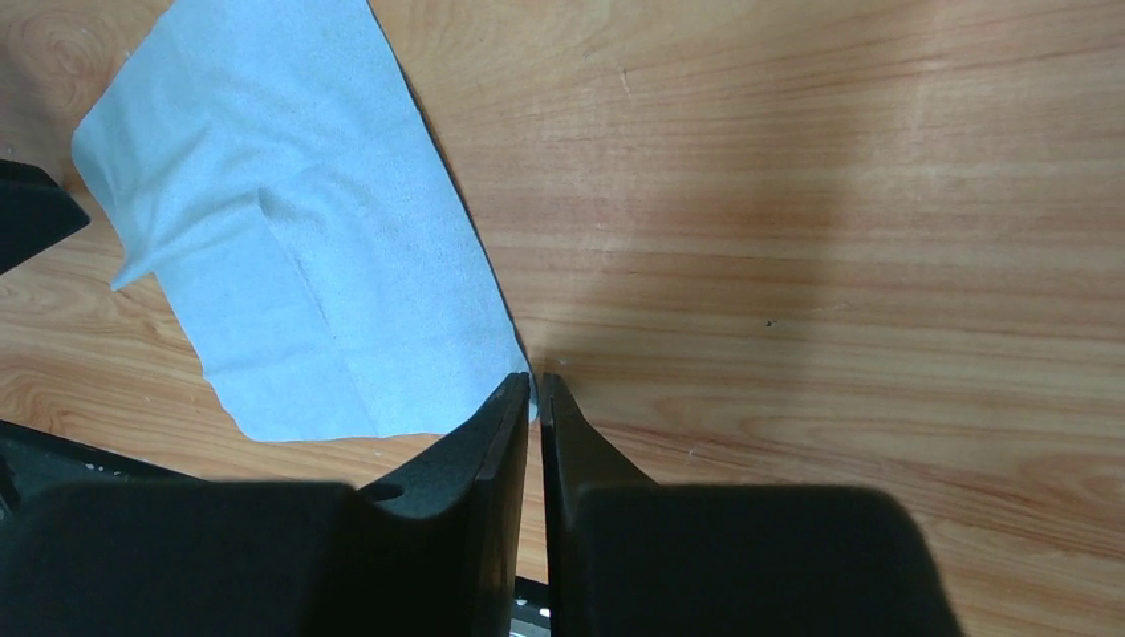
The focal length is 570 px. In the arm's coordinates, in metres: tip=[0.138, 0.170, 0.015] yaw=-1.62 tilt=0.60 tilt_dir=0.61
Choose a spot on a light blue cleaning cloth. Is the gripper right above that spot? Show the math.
Light blue cleaning cloth: pixel (259, 162)
Spot straight below the gripper: (540, 382)
Offset right in the image ≈ -0.084 m
Offset up in the image ≈ 0.054 m
Image right, in the arm's axes = (cos(yaw), sin(yaw)) = (cos(-1.62), sin(-1.62)) = (-0.049, -0.999)
Image up, in the arm's axes = (-sin(yaw), cos(yaw)) = (0.999, -0.049)
Move = offset right × image right + offset up × image up = -0.084 × (-0.049, -0.999) + 0.054 × (0.999, -0.049) = (0.058, 0.081) m
Goal = tip + move = (0.138, 0.170) + (0.058, 0.081) = (0.196, 0.251) m
Length of the move = √(0.058² + 0.081²) = 0.100 m
Lined up (within 0.02 m)? 0.100 ≥ 0.02, so no
